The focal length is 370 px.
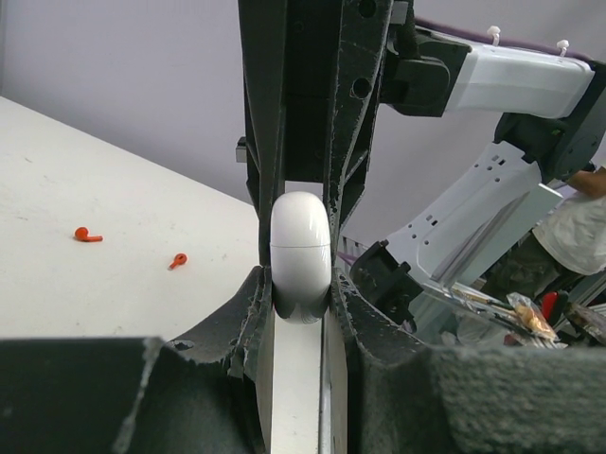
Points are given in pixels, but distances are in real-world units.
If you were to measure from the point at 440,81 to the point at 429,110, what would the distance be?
2.6 cm

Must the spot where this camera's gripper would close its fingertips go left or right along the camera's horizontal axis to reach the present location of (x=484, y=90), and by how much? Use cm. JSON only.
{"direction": "right", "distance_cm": 15.7}

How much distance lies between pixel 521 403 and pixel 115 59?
31.98 inches

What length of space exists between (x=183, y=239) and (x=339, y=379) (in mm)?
521

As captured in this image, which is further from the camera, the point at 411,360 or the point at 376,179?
the point at 376,179

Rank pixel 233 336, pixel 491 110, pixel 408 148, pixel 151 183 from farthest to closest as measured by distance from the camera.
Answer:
pixel 408 148, pixel 151 183, pixel 491 110, pixel 233 336

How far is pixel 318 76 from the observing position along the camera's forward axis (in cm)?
18.6

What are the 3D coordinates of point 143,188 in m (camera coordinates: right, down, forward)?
(-0.273, -0.072, 0.630)

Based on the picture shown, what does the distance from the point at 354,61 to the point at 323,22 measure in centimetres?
2.8

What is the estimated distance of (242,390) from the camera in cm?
6.5

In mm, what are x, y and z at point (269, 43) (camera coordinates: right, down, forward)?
(-15, -82, 162)

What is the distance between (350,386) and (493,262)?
2.806 feet

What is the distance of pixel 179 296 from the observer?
465 millimetres

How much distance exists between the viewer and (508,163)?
424mm

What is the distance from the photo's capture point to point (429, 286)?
2.636 feet

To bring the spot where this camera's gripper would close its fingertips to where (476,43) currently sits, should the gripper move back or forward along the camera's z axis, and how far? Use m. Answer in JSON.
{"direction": "forward", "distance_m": 0.156}

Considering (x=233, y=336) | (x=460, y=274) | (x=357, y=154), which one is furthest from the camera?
(x=460, y=274)

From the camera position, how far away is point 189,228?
59.6 centimetres

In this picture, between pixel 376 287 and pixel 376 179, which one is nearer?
pixel 376 287

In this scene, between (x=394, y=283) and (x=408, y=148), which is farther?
(x=408, y=148)

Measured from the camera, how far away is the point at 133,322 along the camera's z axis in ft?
1.330

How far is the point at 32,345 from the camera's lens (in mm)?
34

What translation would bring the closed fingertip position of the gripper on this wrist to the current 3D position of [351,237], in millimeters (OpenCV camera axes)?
(107, -2, 675)

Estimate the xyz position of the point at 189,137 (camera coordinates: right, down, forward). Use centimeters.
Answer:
(-22.6, -18.5, 73.5)

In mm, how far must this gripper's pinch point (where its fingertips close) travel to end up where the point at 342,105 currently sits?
76

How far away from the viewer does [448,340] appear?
2.345 ft

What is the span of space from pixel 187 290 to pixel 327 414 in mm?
228
